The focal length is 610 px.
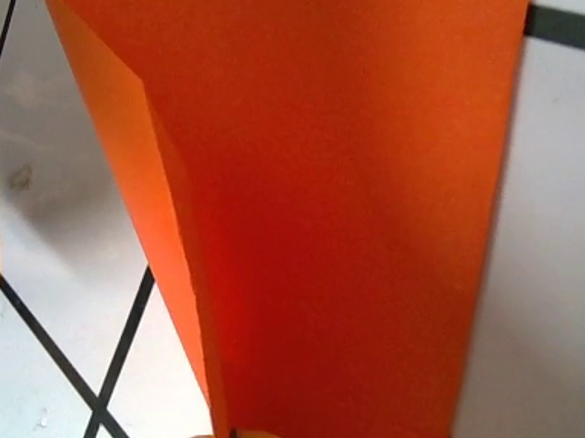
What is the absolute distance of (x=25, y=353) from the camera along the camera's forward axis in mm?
153

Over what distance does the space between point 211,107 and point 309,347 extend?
46 millimetres

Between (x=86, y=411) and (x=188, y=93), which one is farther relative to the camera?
(x=86, y=411)

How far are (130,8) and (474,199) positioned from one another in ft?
0.261

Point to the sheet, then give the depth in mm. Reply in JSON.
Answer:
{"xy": [341, 148], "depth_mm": 95}

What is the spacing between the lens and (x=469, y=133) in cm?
8.5

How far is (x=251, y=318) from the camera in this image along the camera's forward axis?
0.332 feet

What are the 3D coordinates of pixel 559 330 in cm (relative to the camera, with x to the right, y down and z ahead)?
(3.2, 1.4, 7.6)

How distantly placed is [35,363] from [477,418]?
115mm

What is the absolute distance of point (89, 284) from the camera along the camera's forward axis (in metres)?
0.137

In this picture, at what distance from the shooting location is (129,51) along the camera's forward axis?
0.122 meters

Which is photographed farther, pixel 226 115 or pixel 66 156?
pixel 66 156

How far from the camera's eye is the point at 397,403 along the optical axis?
87mm

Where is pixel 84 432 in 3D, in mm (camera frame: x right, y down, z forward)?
(-48, 50, 134)

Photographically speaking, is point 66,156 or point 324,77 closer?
point 324,77

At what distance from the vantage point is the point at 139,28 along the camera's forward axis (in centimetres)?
12.0

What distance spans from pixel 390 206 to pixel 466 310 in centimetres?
1.8

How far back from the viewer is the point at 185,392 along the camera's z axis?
114mm
